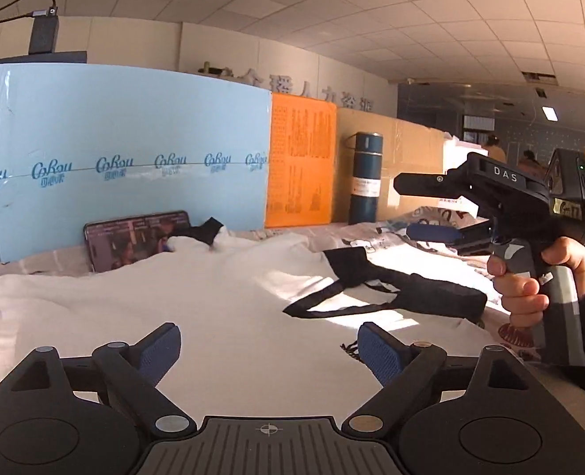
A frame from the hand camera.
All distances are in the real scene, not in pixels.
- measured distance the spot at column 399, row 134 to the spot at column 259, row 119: 0.4 metres
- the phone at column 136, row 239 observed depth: 0.4 metres
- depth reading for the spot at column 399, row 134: 0.7 metres
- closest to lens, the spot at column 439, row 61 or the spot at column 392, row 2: the spot at column 392, row 2
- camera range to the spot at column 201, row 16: 3.3 metres
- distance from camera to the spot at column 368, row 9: 2.9 metres
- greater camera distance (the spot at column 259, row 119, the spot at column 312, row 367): the spot at column 259, row 119
